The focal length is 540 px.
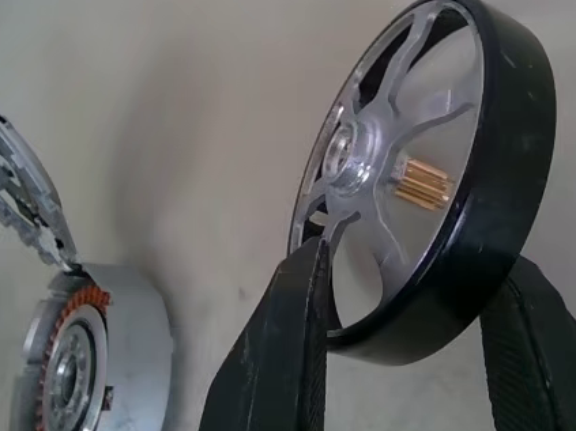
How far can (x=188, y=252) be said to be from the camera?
0.224 m

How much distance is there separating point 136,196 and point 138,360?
0.089 m

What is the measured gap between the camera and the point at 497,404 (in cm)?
7.7

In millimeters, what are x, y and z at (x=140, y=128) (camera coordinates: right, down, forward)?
(-75, -45, 280)

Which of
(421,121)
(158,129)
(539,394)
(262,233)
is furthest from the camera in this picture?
(158,129)

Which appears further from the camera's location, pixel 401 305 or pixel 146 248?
pixel 146 248

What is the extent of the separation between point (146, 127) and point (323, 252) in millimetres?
208

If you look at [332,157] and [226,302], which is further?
[226,302]

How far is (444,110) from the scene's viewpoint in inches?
3.82

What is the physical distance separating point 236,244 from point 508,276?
0.134 meters

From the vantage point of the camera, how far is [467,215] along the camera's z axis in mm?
72

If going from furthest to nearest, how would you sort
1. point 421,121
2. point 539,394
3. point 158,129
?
point 158,129
point 421,121
point 539,394

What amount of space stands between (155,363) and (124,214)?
9.0 cm

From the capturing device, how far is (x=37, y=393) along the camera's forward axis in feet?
0.828

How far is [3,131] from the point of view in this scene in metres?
0.224

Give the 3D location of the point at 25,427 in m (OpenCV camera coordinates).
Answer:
(-0.115, 0.093, 0.254)

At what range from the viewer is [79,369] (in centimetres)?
22.2

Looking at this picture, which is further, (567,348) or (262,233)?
(262,233)

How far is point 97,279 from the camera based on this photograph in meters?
0.229

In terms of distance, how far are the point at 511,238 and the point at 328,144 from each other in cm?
5.8

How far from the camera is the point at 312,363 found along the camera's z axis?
7.2 cm

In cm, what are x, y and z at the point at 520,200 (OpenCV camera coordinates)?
(3.4, -0.2, 7.4)
